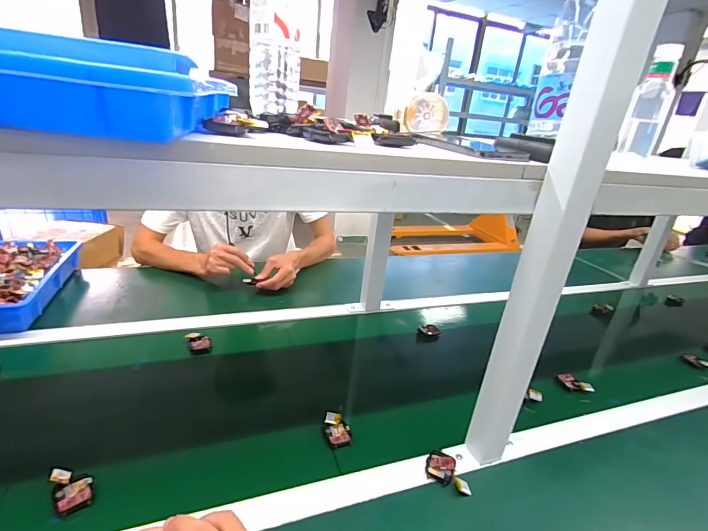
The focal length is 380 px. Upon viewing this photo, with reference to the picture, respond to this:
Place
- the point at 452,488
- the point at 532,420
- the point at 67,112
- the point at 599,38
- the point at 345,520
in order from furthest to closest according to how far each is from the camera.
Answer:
the point at 532,420 → the point at 452,488 → the point at 345,520 → the point at 599,38 → the point at 67,112

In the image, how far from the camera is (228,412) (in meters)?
1.18

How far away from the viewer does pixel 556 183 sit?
40.7 centimetres

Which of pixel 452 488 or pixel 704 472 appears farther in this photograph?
pixel 704 472

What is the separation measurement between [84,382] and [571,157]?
65.12 inches

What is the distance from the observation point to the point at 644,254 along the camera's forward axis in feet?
3.73

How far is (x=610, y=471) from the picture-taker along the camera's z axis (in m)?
0.56

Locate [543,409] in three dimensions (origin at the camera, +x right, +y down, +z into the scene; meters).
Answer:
(0.339, 0.256, 0.680)

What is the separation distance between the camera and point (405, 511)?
463 mm

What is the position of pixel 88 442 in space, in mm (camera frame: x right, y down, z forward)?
(-976, 649, 1400)

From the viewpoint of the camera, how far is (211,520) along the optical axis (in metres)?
0.33

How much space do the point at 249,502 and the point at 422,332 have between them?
484mm

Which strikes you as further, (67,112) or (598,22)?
(598,22)

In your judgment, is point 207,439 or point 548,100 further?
point 207,439

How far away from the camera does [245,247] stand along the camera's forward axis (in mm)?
1130

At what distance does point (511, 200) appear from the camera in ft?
1.37

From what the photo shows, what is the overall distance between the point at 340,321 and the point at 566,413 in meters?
0.65

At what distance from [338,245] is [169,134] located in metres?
2.67

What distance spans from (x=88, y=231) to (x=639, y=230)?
2.69 m

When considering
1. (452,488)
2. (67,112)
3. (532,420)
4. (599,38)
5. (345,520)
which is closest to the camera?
(67,112)

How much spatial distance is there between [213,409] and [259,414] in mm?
142

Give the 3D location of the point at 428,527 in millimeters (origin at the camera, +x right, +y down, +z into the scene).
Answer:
(88, 309, 449)

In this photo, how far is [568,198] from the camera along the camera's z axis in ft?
1.29
